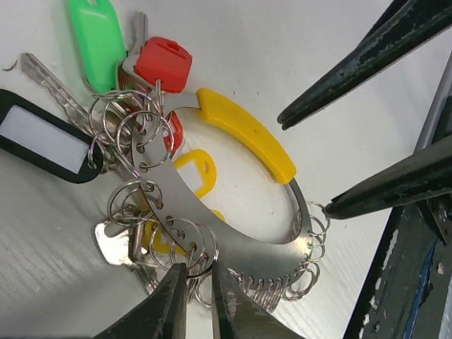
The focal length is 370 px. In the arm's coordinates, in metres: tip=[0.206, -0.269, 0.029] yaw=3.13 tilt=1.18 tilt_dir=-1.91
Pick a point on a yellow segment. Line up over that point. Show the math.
Yellow segment: pixel (220, 112)
Spot straight below the gripper: (164, 272)
Error right in the picture ≈ 0.024 m
Error up in the picture ≈ 0.080 m
Picture right, in the arm's axes = (cos(yaw), sin(yaw)) = (cos(3.13), sin(3.13)) = (-1.000, 0.012)
Picture up, in the arm's axes = (-sin(yaw), cos(yaw)) = (-0.012, -1.000)
Move = error right × picture right + error up × picture up = 0.024 × (-1.000, 0.012) + 0.080 × (-0.012, -1.000) = (-0.025, -0.080) m
Target = tip + move = (0.206, -0.269) + (-0.025, -0.080) = (0.181, -0.349) m
Distance to move = √((-0.025)² + (-0.080)²) = 0.084 m
Already lined up (within 0.02 m)? 0.084 ≥ 0.02, so no
